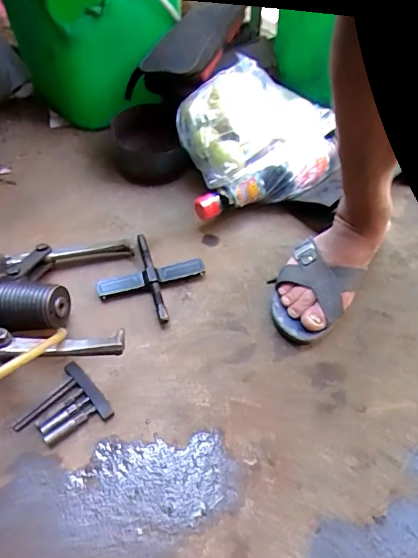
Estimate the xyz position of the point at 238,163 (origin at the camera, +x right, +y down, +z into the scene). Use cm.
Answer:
(3.9, -15.1, 54.8)

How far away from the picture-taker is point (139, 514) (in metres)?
0.417

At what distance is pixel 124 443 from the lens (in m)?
0.451

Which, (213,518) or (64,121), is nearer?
(213,518)

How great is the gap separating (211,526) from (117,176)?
0.475 m

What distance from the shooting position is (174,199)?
61.8 centimetres

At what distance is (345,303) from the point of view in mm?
513

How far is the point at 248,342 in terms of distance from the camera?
513 mm

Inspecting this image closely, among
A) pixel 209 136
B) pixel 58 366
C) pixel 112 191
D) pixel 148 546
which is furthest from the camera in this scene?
pixel 112 191

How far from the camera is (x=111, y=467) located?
437 millimetres

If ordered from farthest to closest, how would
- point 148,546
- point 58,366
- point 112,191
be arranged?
1. point 112,191
2. point 58,366
3. point 148,546

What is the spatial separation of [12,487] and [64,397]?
0.097 m

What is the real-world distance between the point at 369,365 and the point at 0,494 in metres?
0.420

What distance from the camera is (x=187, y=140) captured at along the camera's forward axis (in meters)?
0.587

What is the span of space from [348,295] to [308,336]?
70mm

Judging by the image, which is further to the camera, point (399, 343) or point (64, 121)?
point (64, 121)

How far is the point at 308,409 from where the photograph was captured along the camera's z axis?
47.3 cm

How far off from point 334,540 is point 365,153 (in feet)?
1.243

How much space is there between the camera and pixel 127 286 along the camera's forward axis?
0.536m

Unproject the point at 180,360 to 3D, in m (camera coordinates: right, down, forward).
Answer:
(-0.034, 0.097, 0.502)

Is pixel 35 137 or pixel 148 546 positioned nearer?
pixel 148 546

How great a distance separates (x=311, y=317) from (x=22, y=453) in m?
0.349

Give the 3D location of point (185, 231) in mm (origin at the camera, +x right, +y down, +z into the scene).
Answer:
(-33, -66, 590)
